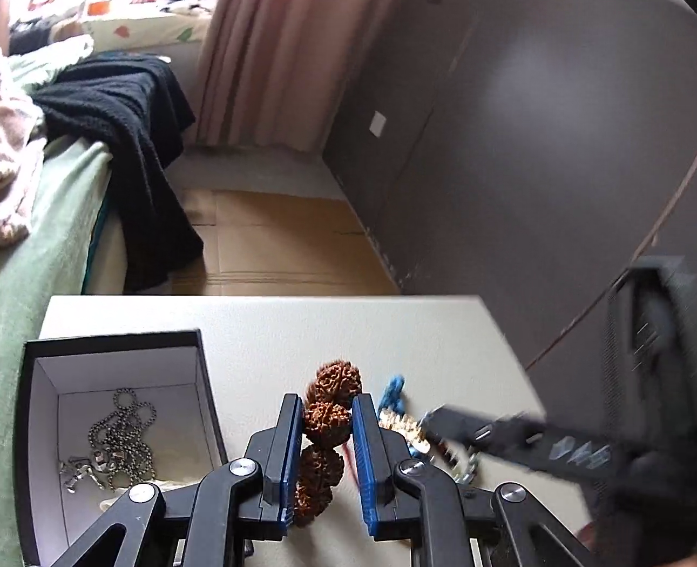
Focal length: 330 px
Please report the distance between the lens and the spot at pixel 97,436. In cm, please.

13.5 centimetres

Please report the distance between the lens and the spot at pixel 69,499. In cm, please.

9.9 centimetres

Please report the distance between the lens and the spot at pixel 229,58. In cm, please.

103.2 centimetres

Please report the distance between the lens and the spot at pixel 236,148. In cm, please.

140.4 centimetres

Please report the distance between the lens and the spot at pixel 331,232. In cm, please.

117.1 centimetres

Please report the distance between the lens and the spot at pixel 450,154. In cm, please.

86.0 centimetres

